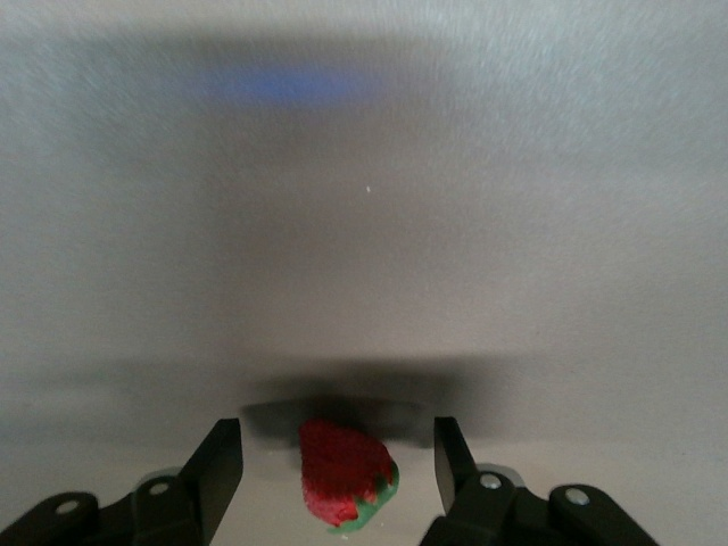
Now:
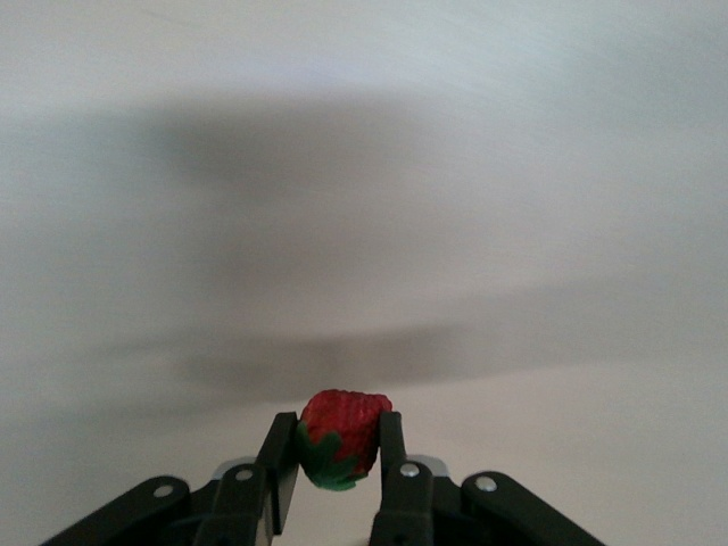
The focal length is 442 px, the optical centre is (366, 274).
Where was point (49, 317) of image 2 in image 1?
out of view
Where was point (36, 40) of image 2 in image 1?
out of view
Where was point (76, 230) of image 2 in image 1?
[27, 218]
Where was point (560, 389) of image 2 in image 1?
[648, 494]
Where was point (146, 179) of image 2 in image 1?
[137, 158]
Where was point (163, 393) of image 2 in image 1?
[132, 441]
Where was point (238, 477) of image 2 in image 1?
on the gripper
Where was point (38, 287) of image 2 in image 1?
out of view
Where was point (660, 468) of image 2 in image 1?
out of view
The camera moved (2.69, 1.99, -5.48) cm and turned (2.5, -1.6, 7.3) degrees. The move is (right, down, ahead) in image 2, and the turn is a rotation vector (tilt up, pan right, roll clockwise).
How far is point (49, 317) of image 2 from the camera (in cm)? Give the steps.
Match in image 1: out of view, so can't triangulate
Depth by eye ≈ 19.6 cm
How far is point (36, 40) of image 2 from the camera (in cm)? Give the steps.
Match in image 1: out of view, so can't triangulate
Depth by eye ≈ 15.4 cm
